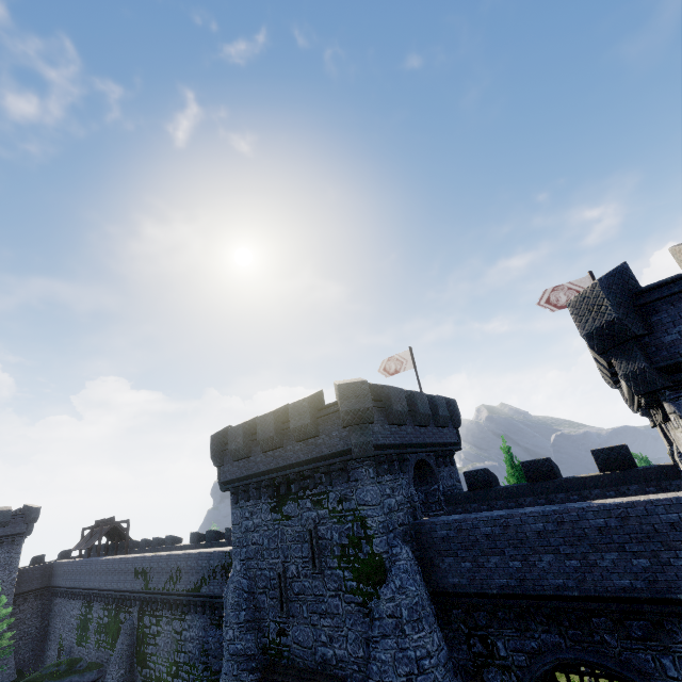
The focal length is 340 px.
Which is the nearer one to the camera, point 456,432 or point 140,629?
point 456,432

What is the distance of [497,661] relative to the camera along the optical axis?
12695mm

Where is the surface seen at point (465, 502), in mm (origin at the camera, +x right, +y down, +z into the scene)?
(6365, 8278, 17484)

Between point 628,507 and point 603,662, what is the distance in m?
4.90

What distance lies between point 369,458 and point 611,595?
881 centimetres

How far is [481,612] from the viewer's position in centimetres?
1335

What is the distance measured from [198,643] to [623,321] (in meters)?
30.8

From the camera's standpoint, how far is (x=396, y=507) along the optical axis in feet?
49.0

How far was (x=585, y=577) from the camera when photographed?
37.0ft

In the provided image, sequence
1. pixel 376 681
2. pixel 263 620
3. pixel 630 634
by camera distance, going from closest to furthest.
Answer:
pixel 630 634 → pixel 376 681 → pixel 263 620

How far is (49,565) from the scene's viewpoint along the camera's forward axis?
4353 centimetres

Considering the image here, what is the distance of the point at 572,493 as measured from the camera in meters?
14.8

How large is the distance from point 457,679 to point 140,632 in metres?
28.1

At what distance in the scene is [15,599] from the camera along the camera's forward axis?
40.6 m

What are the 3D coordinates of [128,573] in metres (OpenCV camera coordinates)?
(-19.04, 20.86, 30.55)

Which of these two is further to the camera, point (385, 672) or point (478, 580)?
point (478, 580)

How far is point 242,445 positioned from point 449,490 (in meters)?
11.8

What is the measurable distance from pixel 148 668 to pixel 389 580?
88.8ft

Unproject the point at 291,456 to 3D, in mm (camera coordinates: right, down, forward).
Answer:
(-2389, 5573, 16438)

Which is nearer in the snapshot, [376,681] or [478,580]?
[376,681]

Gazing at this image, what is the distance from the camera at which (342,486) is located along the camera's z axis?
48.5 ft

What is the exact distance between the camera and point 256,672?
15352mm

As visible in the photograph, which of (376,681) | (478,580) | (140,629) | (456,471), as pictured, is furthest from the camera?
(140,629)
